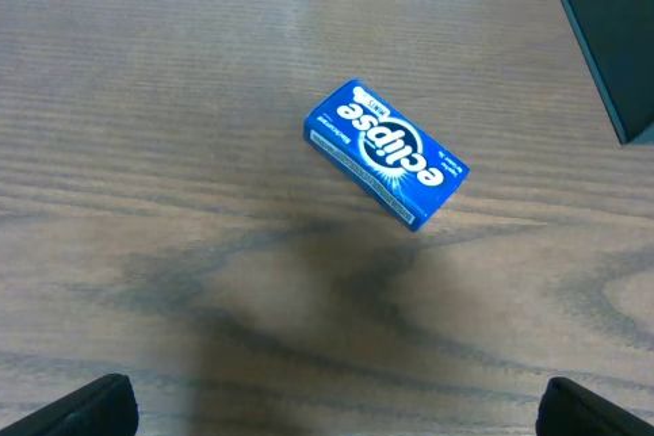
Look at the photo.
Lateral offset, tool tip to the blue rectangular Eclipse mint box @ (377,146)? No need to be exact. Something like 2 centimetres right.
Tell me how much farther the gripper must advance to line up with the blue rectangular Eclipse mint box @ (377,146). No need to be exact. Estimated 14 centimetres.
